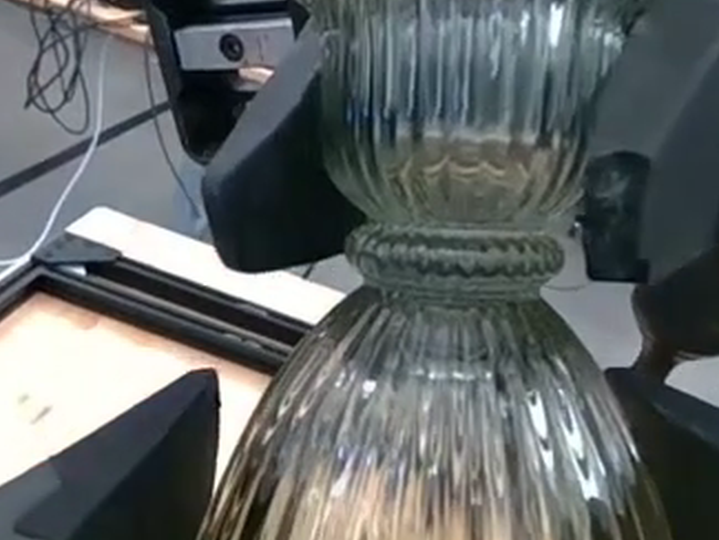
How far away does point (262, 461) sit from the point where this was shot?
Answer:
84 mm, roughly.
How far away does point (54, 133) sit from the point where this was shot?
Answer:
2988 mm, roughly.
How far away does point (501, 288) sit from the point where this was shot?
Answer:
83 mm, roughly.
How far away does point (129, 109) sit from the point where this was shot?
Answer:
3302 mm, roughly.
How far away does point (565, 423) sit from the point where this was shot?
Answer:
80 mm, roughly.
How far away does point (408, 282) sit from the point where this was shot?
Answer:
84 mm, roughly.
